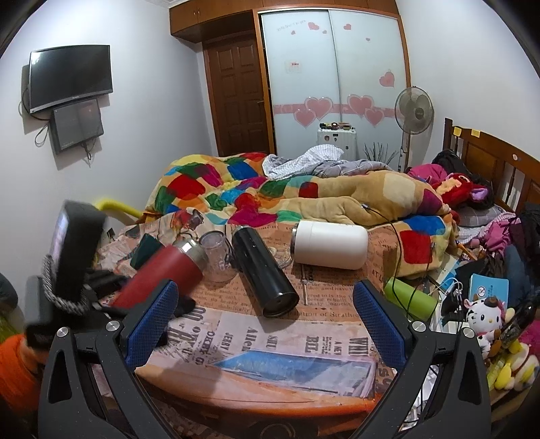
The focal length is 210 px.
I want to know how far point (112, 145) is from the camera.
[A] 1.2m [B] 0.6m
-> A
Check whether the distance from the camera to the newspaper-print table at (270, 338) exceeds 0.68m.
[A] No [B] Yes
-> A
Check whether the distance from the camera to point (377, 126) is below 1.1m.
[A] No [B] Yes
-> A
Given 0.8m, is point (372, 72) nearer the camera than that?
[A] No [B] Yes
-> A
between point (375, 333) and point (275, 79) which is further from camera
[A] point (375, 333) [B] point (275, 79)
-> B
